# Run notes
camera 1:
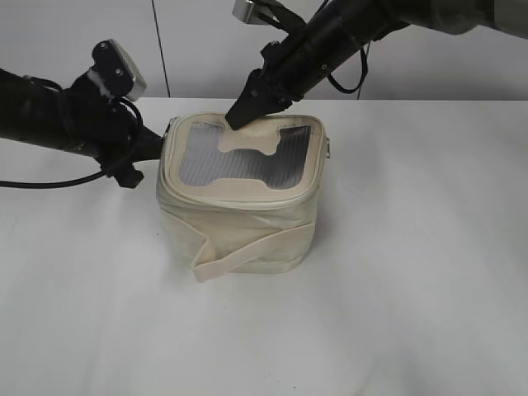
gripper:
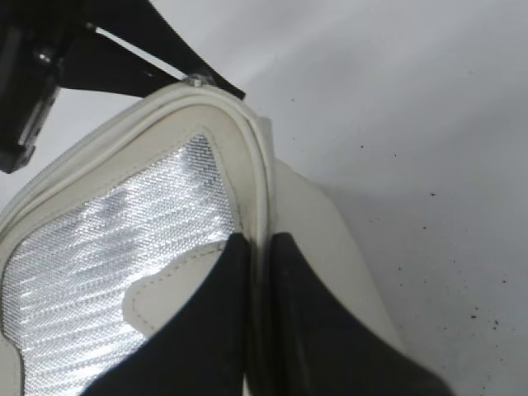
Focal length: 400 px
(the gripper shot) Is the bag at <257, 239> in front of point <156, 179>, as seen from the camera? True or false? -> true
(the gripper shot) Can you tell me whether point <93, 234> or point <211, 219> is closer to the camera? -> Between point <93, 234> and point <211, 219>, the lens is nearest to point <211, 219>.
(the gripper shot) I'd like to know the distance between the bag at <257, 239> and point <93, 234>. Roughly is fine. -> The distance from the bag at <257, 239> to point <93, 234> is 3 inches.
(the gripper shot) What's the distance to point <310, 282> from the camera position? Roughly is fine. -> Point <310, 282> lies at roughly 4 inches from the camera.
